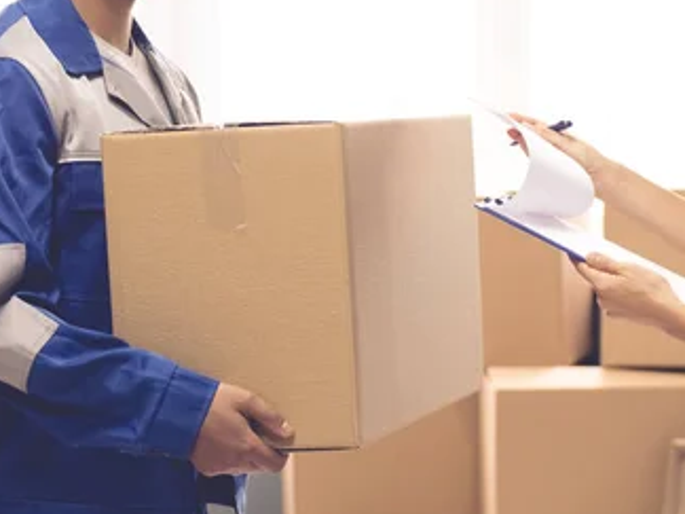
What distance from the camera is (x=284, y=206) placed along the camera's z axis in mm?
1363

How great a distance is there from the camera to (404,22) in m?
3.25

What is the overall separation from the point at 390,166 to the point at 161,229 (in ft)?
0.72

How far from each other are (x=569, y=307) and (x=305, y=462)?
1.79ft

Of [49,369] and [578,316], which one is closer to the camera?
[49,369]

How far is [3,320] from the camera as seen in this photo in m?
1.39

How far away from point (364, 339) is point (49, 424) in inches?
11.8

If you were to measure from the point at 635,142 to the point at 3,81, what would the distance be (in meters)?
1.89

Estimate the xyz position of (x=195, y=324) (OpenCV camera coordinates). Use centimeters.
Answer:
(-13, 6, 141)

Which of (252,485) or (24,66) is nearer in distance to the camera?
(24,66)

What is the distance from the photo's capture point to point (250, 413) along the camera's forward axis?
1.38m

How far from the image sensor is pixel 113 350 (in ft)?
4.56

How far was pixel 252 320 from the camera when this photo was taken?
1.39m

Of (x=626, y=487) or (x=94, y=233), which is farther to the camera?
(x=626, y=487)

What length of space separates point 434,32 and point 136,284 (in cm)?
191

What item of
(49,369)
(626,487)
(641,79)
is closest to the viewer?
(49,369)

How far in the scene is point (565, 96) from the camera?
10.3 ft

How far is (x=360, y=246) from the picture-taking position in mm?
1369

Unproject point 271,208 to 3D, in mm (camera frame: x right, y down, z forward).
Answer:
(-63, -43, 1368)

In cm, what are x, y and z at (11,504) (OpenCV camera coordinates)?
(-31, 23, 146)

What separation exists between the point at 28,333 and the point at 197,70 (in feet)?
6.76

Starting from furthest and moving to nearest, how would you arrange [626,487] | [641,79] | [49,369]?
[641,79] → [626,487] → [49,369]

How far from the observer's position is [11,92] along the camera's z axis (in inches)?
56.1
